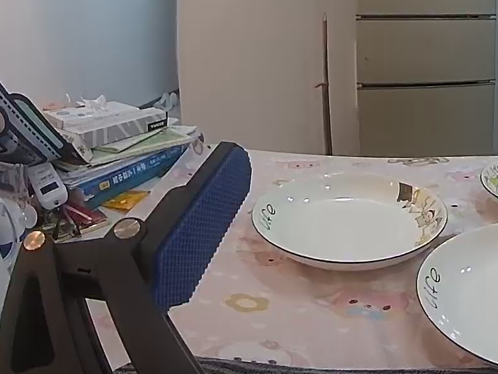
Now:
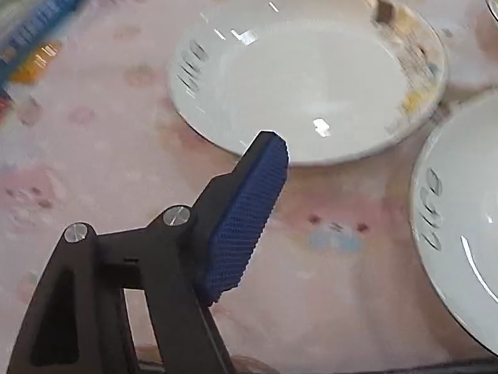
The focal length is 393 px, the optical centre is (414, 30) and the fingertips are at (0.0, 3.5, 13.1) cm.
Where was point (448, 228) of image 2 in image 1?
[444, 298]
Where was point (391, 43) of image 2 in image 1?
[411, 211]
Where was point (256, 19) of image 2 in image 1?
[312, 194]
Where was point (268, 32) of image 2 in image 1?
[320, 202]
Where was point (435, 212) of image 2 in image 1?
[435, 291]
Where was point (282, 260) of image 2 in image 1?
[327, 322]
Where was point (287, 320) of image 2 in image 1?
[327, 353]
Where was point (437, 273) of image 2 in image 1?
[434, 317]
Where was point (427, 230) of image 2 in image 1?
[429, 298]
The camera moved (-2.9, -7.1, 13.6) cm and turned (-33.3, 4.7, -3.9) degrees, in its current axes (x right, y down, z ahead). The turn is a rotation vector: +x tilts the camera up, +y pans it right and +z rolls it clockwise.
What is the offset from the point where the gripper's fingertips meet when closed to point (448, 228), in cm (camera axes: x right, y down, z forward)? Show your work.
Match in image 1: (444, 298)
Lens distortion: too large to triangulate
Depth ≈ 20.4 cm
Right of the camera ≈ 1.9 cm
Down from the camera ≈ 11.3 cm
From the fingertips = (right, down, depth) - fingertips = (1.9, 11.3, 20.4) - (0.0, 3.5, 13.1) = (1.9, 7.8, 7.3) cm
Between the fingers? no
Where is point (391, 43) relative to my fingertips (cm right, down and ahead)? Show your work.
Match in image 1: (411, 211)
Lens distortion: too large to triangulate
Depth ≈ 33.7 cm
Right of the camera = (x - centre x) × depth / focal length = (391 - 414) × 33.7 / 393 = -2.0 cm
Down from the camera = (y - centre y) × depth / focal length = (43 - 30) × 33.7 / 393 = 1.1 cm
From the fingertips = (right, down, depth) - fingertips = (-2.0, 1.1, 33.7) - (0.0, 3.5, 13.1) = (-2.0, -2.4, 20.6) cm
Between the fingers? no
